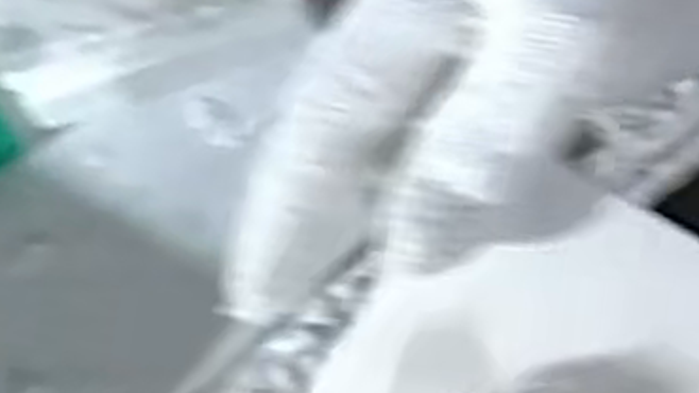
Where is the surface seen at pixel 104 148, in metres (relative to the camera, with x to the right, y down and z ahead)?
(-0.083, -0.016, 0.483)

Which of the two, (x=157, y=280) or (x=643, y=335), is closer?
(x=643, y=335)

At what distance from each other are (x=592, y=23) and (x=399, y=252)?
6.5 centimetres

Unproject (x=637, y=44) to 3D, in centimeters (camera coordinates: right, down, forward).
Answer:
(6.4, -3.4, 30.9)

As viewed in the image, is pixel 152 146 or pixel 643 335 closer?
pixel 643 335

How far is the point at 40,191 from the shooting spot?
1.572 ft

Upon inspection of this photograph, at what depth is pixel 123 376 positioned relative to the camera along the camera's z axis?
0.453 meters

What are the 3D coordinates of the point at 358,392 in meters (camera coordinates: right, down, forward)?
(0.002, 0.046, 0.328)

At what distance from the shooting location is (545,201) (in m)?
0.326

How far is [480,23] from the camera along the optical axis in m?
0.316

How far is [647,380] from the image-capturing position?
1.079ft

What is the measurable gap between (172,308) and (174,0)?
0.327ft

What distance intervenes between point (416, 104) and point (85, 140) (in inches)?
7.63

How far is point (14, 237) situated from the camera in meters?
0.472

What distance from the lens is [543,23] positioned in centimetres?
30.3

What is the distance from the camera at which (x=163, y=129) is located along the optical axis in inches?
19.11

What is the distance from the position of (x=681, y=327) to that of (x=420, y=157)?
0.249 ft

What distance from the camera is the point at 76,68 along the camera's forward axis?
465 millimetres

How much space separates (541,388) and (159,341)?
0.169 meters

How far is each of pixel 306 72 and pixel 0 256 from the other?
0.189 metres

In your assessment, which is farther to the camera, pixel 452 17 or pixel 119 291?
pixel 119 291
